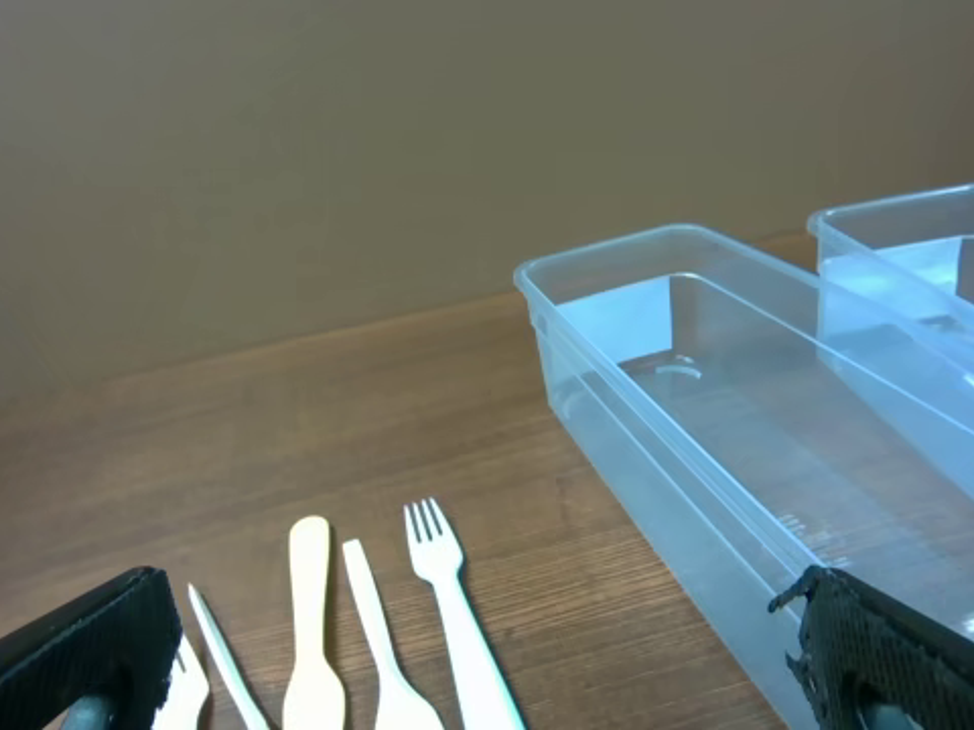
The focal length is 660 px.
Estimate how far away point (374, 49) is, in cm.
51.1
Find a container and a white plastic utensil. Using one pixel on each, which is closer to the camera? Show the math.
Container: pixel (741, 414), depth ~ 41.3 cm
White plastic utensil: pixel (313, 698), depth ~ 28.5 cm
Depths: 28.5 < 41.3
Closer: white plastic utensil
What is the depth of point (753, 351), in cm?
41.5
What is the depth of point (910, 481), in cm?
33.9
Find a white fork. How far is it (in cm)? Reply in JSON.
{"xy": [483, 682], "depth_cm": 28.0}
